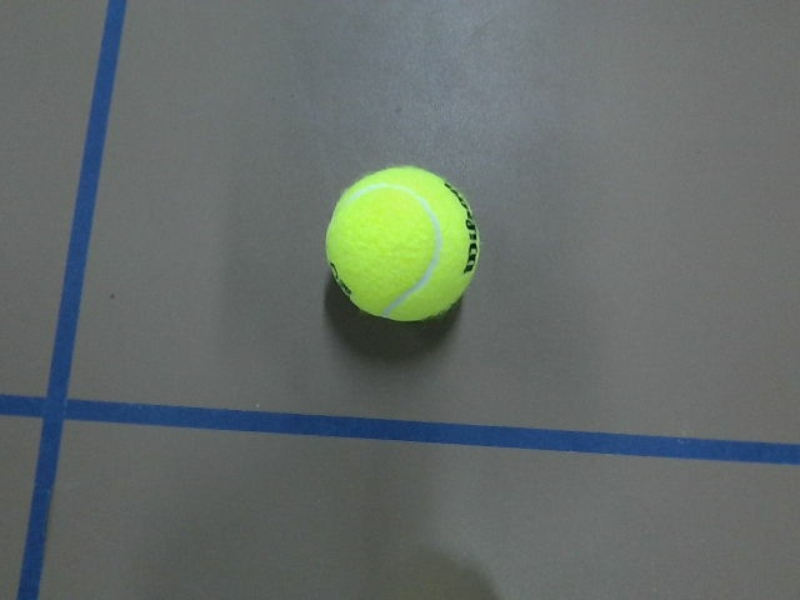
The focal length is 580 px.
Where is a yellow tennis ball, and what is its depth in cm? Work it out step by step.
Pixel: (401, 243)
Endpoints: (331, 220), (475, 268)
Apparent size = √((475 - 331)² + (268 - 220)²) = 152 px
Actual size ≈ 6.6 cm
Depth = focal length · actual size / apparent size = 580 · 6.6 / 152 = 25.2 cm
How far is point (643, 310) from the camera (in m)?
0.29
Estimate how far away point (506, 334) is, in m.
0.29
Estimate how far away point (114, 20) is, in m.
0.31
